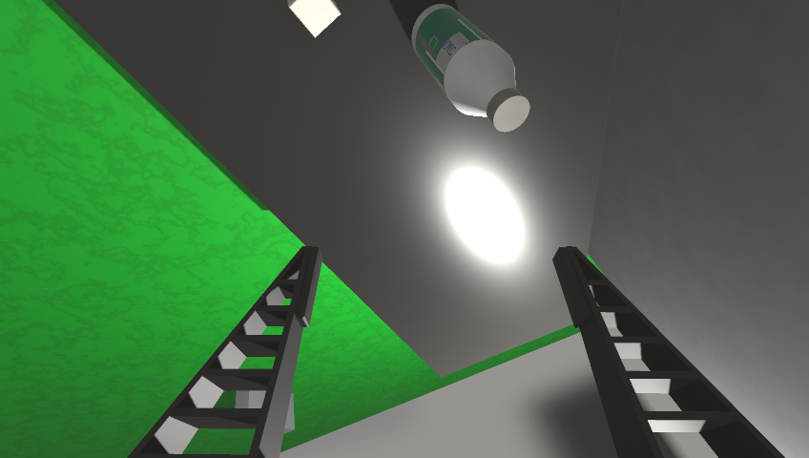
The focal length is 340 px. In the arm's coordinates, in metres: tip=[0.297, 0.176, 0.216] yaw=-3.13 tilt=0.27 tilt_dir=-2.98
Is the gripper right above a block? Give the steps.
Block: pixel (315, 13)
Going straight down, the gripper lands at: (333, 6)
Gap right in the picture ≈ -0.017 m
Gap up in the picture ≈ -0.004 m
Picture right, in the arm's axes = (cos(yaw), sin(yaw)) = (cos(-3.13), sin(-3.13)) = (-1.000, -0.012)
Picture up, in the arm's axes = (-sin(yaw), cos(yaw)) = (0.012, -1.000)
Move = gap right × picture right + gap up × picture up = -0.017 × (-1.000, -0.012) + (-0.004) × (0.012, -1.000) = (0.017, 0.004) m
Target = tip + move = (0.297, 0.176) + (0.017, 0.004) = (0.314, 0.180) m
Distance to move = √(0.017² + 0.004²) = 0.017 m
Lined up (within 0.02 m)? 0.017 < 0.02, so yes
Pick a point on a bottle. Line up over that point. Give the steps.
Bottle: pixel (469, 67)
Going straight down, the gripper lands at: (333, 6)
Gap right in the picture ≈ 0.095 m
Gap up in the picture ≈ -0.025 m
Picture right, in the arm's axes = (cos(yaw), sin(yaw)) = (cos(-3.13), sin(-3.13)) = (-1.000, -0.012)
Picture up, in the arm's axes = (-sin(yaw), cos(yaw)) = (0.012, -1.000)
Move = gap right × picture right + gap up × picture up = 0.095 × (-1.000, -0.012) + (-0.025) × (0.012, -1.000) = (-0.095, 0.024) m
Target = tip + move = (0.297, 0.176) + (-0.095, 0.024) = (0.202, 0.200) m
Distance to move = √((-0.095)² + 0.024²) = 0.098 m
Lined up to begin with (within 0.02 m)? 0.098 ≥ 0.02, so no
